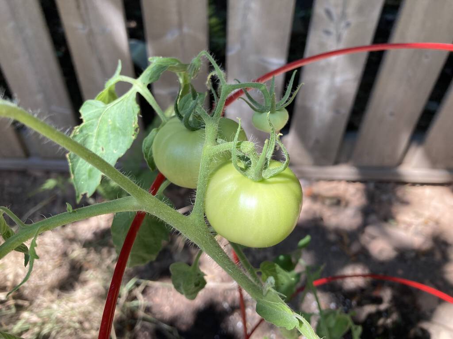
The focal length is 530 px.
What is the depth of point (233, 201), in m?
0.262
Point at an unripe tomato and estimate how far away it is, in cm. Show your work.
Pixel: (252, 205)
Edge pixels: (205, 201), (300, 210)
Apparent span = sqrt((300 - 205)^2 + (210 - 201)^2) = 95 px
Physical span: about 4.7 cm
Depth = focal length * physical span / apparent span = 530 * 4.7 / 95 = 26.2 cm
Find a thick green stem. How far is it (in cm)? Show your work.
Pixel: (205, 168)
Edge pixels: (198, 220), (212, 118)
Apparent span = sqrt((212 - 198)^2 + (220 - 118)^2) = 103 px
Physical span: about 5.3 cm
Depth = focal length * physical span / apparent span = 530 * 5.3 / 103 = 27.3 cm
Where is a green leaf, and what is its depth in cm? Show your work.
Pixel: (102, 137)
Edge pixels: (77, 199), (131, 90)
Apparent span = sqrt((131 - 77)^2 + (199 - 90)^2) = 122 px
Physical span: about 7.6 cm
Depth = focal length * physical span / apparent span = 530 * 7.6 / 122 = 33.0 cm
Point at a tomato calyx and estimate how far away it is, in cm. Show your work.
Pixel: (257, 160)
Edge pixels: (232, 161), (286, 151)
Apparent span = sqrt((286 - 232)^2 + (161 - 151)^2) = 55 px
Physical span: about 2.8 cm
Depth = focal length * physical span / apparent span = 530 * 2.8 / 55 = 27.0 cm
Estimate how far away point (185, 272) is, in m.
0.382
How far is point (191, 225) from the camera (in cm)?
28.1
